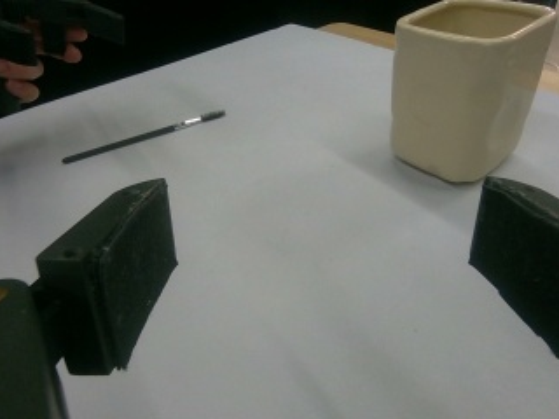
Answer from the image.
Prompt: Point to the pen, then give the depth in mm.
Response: <135, 140>, 408 millimetres

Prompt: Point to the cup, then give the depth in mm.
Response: <467, 86>, 228 millimetres

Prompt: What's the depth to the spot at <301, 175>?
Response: 320 millimetres

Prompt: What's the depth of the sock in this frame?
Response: No sock in view, so I can't say.

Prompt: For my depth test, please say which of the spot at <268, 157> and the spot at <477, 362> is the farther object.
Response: The spot at <268, 157>

